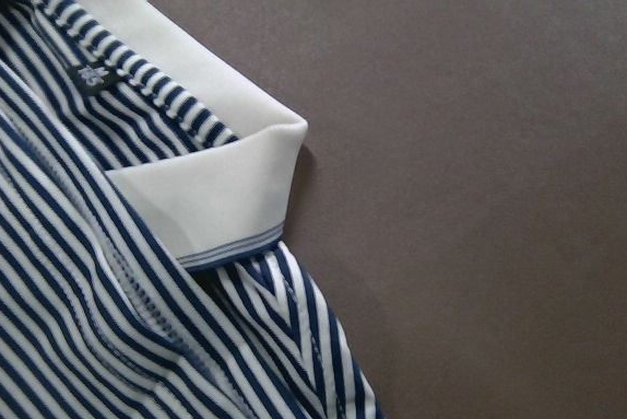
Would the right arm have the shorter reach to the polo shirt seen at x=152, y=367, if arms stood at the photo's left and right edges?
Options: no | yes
no
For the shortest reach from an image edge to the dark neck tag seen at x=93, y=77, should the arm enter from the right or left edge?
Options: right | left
left
